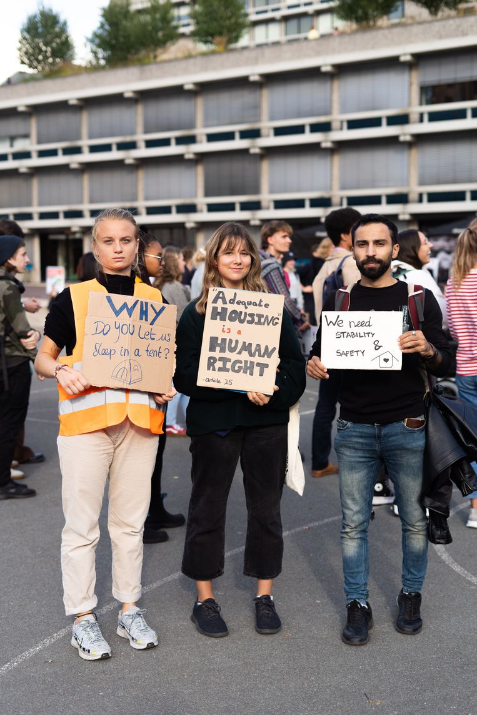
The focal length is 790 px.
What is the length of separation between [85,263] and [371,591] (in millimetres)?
3352

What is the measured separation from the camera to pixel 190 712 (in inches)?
136

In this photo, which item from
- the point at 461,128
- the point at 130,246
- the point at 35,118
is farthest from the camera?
the point at 35,118

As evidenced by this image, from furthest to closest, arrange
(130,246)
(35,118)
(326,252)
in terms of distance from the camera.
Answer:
(35,118), (326,252), (130,246)

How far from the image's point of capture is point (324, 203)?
41031 mm

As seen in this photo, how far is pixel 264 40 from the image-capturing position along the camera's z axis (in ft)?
227

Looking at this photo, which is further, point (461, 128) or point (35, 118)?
point (35, 118)

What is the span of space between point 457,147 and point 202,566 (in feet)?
121

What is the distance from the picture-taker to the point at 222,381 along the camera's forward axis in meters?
4.02

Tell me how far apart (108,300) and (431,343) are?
1.67 metres

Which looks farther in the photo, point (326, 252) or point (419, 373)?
point (326, 252)

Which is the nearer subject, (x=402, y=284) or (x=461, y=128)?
(x=402, y=284)

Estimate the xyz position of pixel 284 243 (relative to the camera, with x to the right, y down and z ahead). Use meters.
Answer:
(0.43, -1.08, 7.48)

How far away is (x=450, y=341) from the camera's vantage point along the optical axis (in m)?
6.68

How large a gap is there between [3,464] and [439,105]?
35.2 m

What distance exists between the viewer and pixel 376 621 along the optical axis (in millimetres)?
4418

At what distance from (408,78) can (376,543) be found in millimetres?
36745

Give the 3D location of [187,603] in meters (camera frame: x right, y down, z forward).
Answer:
(-0.30, 1.46, 4.69)

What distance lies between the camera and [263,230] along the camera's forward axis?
25.3 feet

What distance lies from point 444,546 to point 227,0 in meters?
46.5

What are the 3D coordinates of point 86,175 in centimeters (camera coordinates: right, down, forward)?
(-944, -1135, 4912)

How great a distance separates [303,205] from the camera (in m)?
41.7

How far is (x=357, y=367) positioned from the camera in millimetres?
4012
